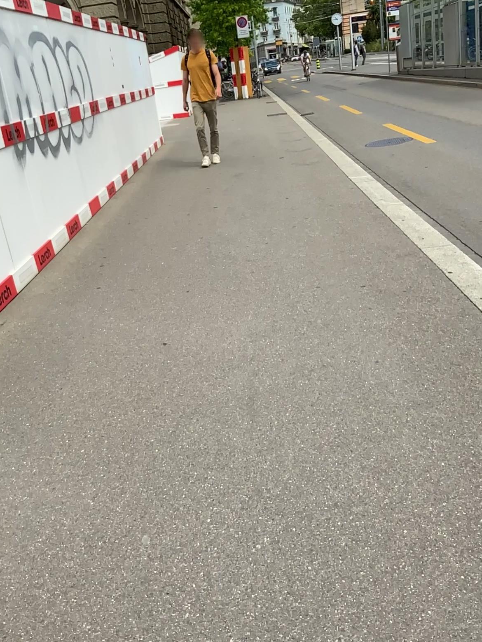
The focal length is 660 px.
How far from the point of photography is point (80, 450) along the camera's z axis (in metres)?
2.63

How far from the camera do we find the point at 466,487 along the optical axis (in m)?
2.17

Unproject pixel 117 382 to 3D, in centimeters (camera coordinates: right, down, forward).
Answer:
(-59, 29, 316)

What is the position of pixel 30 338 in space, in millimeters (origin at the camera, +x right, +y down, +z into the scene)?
(-1220, 103, 3821)

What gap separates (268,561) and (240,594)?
0.15 metres

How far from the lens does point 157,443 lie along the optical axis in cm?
261

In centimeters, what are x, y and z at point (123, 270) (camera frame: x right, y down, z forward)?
(-87, -37, 485)

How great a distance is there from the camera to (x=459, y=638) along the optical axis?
5.38 ft

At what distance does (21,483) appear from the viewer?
2.46 m

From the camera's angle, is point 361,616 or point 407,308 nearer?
point 361,616

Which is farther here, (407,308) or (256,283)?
(256,283)

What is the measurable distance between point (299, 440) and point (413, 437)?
43 cm

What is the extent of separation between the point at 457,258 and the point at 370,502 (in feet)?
8.72

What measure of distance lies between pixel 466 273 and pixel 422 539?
2.50 m

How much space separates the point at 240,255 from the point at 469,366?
2316 millimetres

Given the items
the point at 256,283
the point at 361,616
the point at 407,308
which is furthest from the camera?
the point at 256,283

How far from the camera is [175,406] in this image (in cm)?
288

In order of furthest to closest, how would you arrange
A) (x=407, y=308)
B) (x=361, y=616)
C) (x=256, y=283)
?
1. (x=256, y=283)
2. (x=407, y=308)
3. (x=361, y=616)

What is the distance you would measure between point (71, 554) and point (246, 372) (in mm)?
1286

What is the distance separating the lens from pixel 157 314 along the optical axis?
3.96 m

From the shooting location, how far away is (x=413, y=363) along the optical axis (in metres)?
3.02

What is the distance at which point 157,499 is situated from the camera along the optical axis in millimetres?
2286
